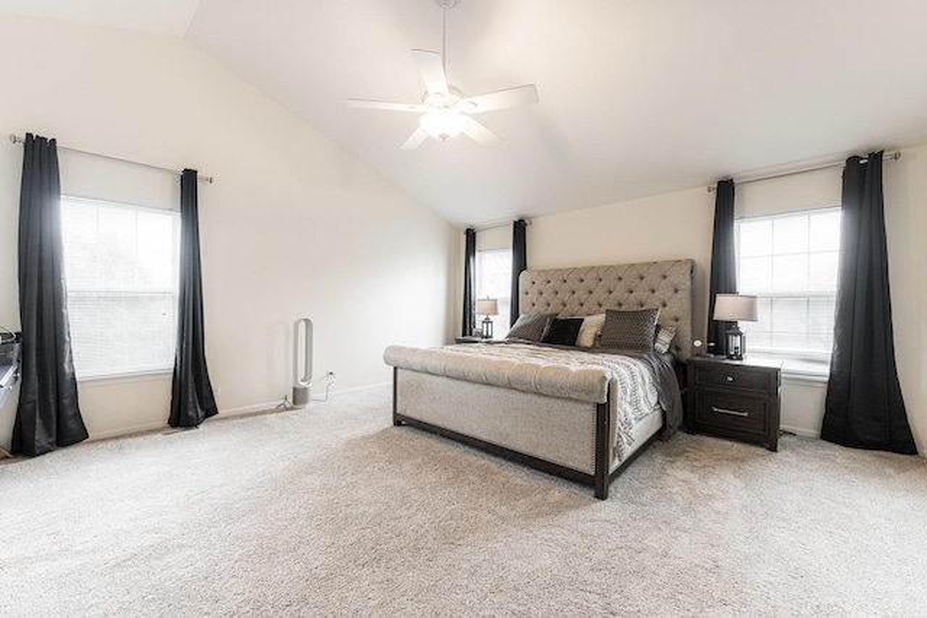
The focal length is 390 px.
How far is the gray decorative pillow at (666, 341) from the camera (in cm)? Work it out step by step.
Opposite edges: (664, 326), (664, 354)
Actual size ≈ 27.7 cm
Apparent size = 354 − 326 = 28 px
Distance = focal length × actual size / apparent size = 390 × 27.7 / 28 = 385.8 cm
